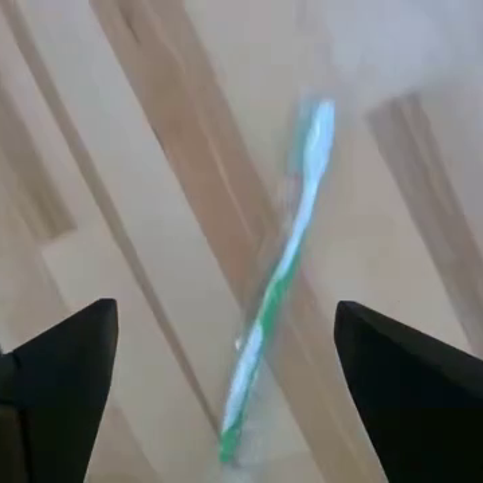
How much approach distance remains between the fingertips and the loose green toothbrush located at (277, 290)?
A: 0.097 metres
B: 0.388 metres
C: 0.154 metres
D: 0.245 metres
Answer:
A: 0.097 metres
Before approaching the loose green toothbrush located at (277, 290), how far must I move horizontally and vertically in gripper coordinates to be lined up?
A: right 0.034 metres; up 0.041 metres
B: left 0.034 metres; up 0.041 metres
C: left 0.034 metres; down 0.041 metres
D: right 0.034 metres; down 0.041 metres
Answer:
D: right 0.034 metres; down 0.041 metres
